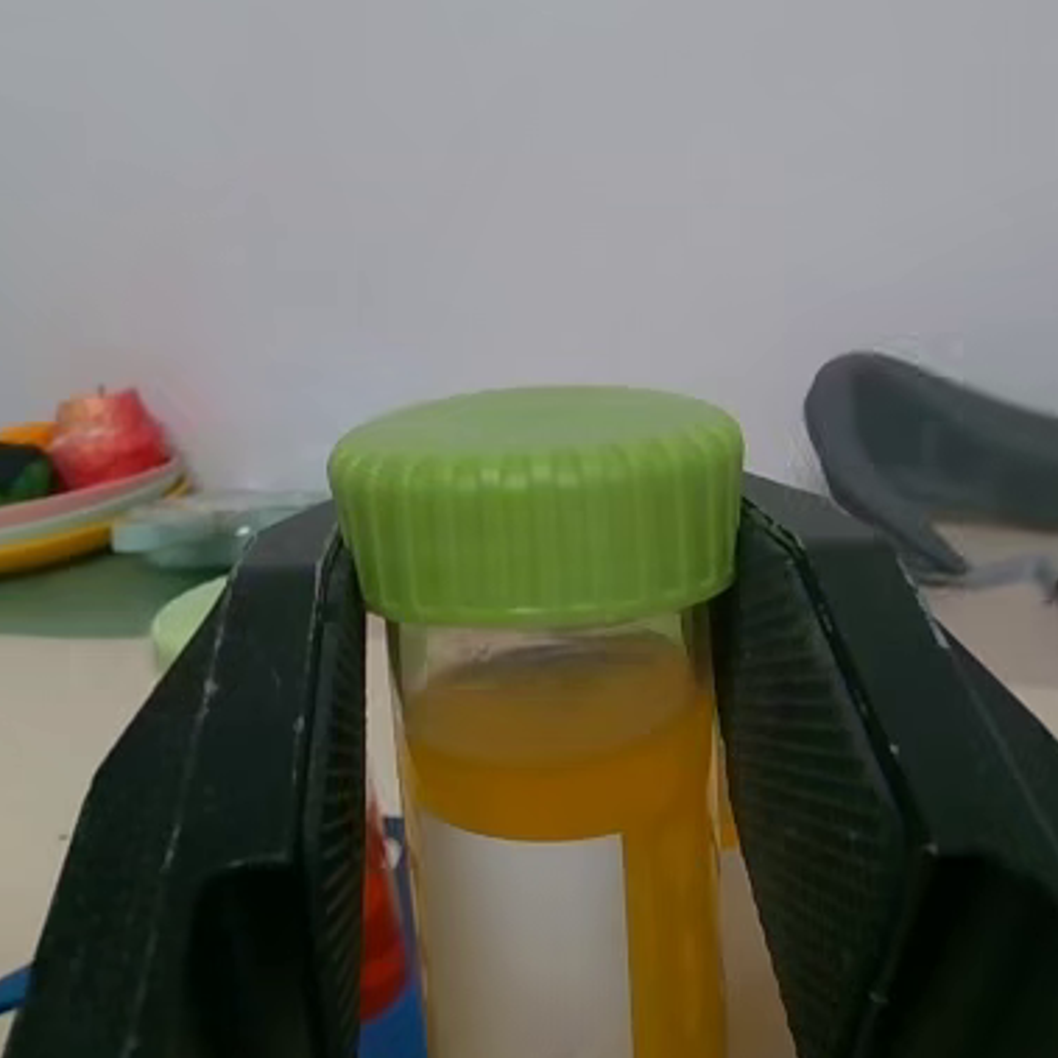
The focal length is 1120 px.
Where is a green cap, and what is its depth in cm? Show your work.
Pixel: (529, 506)
Edges: (339, 508), (738, 508)
Size in the image = 738 − 339 = 399 px
Physical size ≈ 2.9 cm
Distance = focal length × physical size ÷ size in the image = 1120 × 2.9 ÷ 399 = 8.1 cm
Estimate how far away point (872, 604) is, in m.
0.070
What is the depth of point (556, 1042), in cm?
8.6
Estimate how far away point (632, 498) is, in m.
0.075
